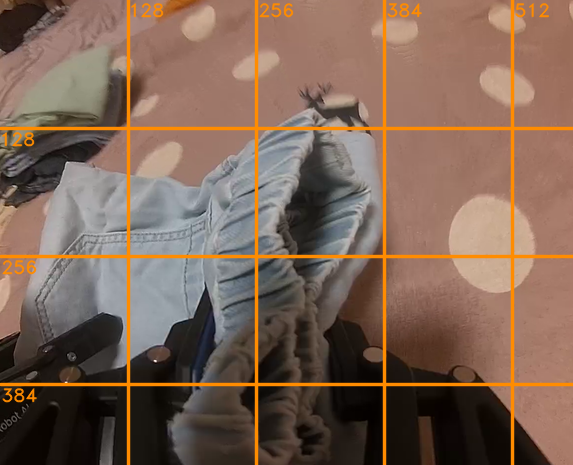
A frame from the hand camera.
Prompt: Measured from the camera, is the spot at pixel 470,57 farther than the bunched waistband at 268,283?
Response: yep

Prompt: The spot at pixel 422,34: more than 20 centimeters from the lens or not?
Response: yep

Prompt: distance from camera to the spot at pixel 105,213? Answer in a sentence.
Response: In this image, the depth of the spot at pixel 105,213 is roughly 16.8 centimeters.

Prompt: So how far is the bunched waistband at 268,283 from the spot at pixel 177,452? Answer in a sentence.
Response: The real-world distance between the bunched waistband at 268,283 and the spot at pixel 177,452 is approximately 5.5 centimeters.

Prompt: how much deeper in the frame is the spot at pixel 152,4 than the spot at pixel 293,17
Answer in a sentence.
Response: The depth of the spot at pixel 152,4 exceeds that of the spot at pixel 293,17 by 31.1 centimeters.

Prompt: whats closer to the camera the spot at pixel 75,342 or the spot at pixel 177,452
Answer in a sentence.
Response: The spot at pixel 75,342 and the spot at pixel 177,452 differ in depth, and the closer of them is the spot at pixel 177,452.

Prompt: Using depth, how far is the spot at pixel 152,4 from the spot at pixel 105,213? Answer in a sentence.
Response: The segment joining the spot at pixel 152,4 and the spot at pixel 105,213 has a length of 92.7 centimeters.

